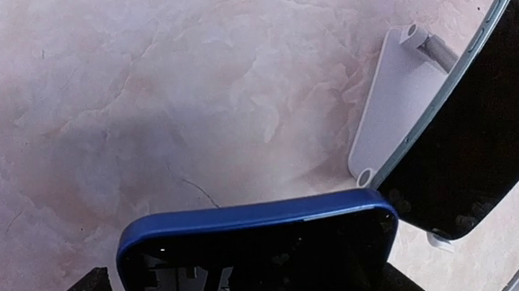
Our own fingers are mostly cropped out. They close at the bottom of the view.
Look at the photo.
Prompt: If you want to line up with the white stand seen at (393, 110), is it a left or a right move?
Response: right

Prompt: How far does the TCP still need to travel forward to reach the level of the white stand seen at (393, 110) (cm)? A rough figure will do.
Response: 11

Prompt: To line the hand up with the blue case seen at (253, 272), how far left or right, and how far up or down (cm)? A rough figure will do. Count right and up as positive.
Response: 0, 2

